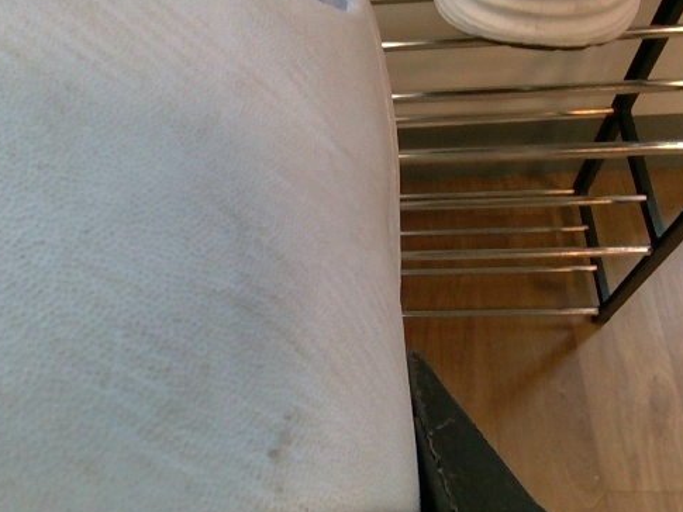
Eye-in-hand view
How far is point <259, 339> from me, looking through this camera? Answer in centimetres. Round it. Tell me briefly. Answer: The camera is 6 cm from point <259, 339>.
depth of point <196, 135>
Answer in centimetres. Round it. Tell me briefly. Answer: It's 6 cm away.
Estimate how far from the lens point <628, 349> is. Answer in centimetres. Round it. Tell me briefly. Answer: Around 63 cm.
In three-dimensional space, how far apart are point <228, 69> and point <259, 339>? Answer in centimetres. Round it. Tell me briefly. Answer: Looks like 3 cm.
